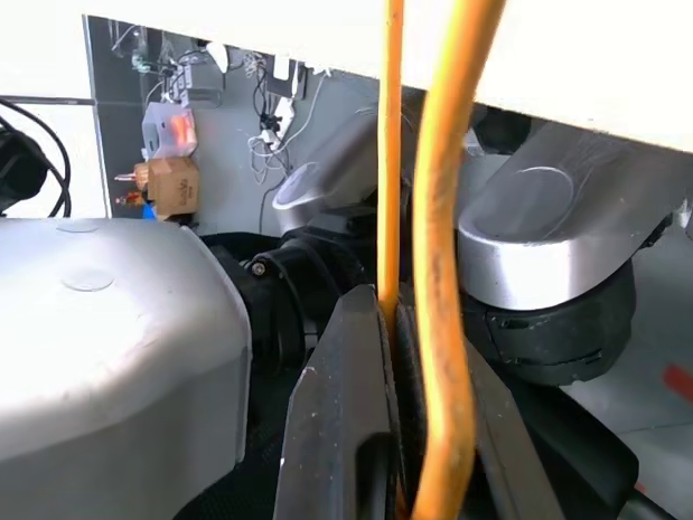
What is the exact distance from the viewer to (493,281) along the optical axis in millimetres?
253

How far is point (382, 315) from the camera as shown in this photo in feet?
0.262

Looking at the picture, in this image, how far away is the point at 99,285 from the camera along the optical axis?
0.129 m

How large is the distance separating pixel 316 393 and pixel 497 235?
205 mm

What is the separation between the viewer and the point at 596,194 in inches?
9.12

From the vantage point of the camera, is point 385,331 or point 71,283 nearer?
point 385,331

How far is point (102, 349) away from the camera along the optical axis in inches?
4.69

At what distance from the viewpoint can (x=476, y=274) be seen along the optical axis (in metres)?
0.261

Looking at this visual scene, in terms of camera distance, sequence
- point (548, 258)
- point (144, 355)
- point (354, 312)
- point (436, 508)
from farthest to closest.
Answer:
point (548, 258)
point (144, 355)
point (354, 312)
point (436, 508)

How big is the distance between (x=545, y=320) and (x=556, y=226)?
5.3cm

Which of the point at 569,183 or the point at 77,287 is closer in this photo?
the point at 77,287

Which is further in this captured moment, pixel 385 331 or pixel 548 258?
pixel 548 258

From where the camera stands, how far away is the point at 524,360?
267mm

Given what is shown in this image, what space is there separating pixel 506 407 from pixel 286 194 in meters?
0.362

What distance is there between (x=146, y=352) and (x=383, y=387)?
8.3cm

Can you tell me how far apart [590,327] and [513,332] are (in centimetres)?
4.0

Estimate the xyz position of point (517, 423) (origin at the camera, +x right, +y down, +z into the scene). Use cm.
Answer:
(2.5, 2.4, 6.5)

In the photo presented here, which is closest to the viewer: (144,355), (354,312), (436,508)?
(436,508)

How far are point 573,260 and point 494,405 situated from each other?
0.189 metres

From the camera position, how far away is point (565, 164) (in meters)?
0.248

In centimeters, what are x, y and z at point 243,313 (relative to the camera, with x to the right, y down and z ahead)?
(-3.4, 1.8, 14.8)

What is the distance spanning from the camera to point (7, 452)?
0.116 m

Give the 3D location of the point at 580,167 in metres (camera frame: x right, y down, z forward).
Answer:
(0.127, -0.050, 0.242)
